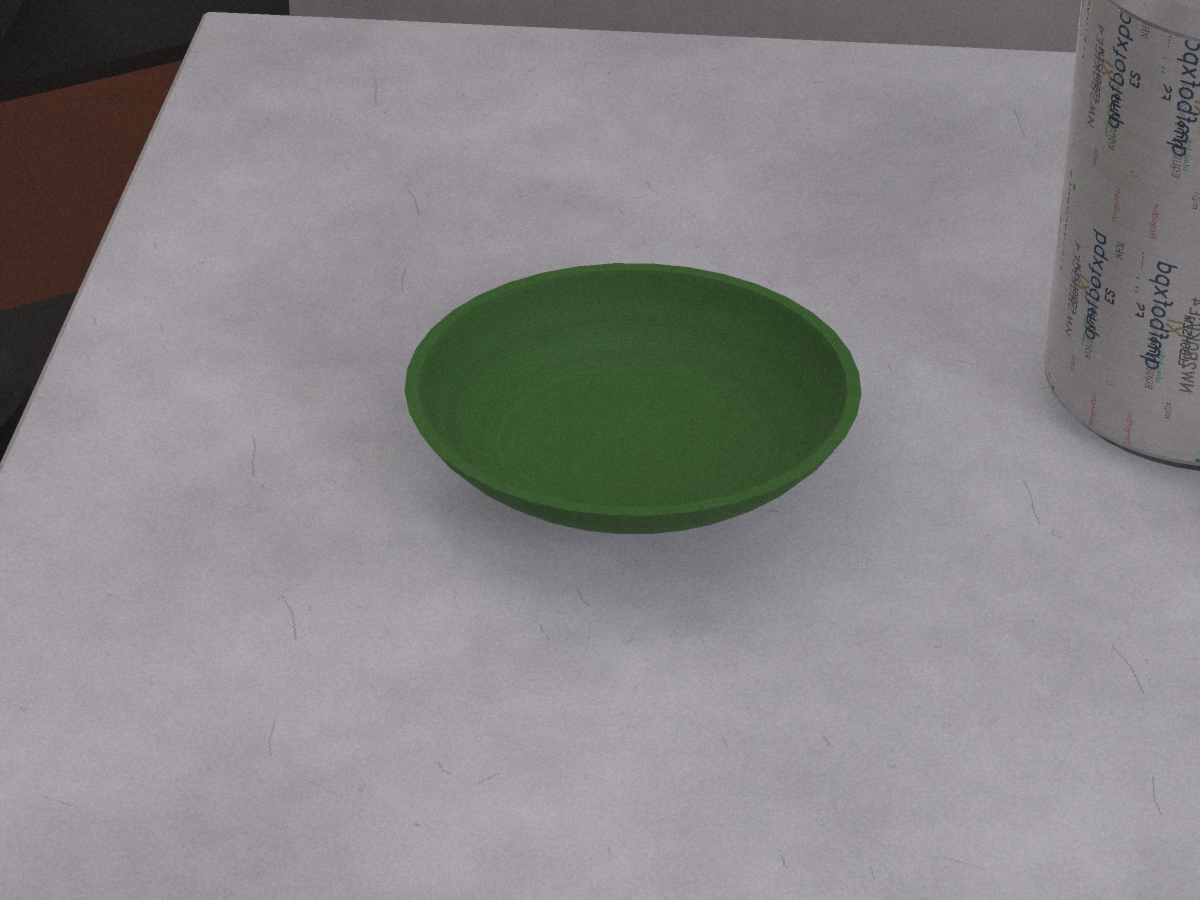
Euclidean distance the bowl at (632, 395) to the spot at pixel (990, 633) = 109 millimetres.
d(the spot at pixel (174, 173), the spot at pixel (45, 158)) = 1729 millimetres.
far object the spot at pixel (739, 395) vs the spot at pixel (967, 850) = The spot at pixel (739, 395).
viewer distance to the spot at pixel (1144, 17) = 617 millimetres.
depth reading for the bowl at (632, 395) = 687 millimetres.
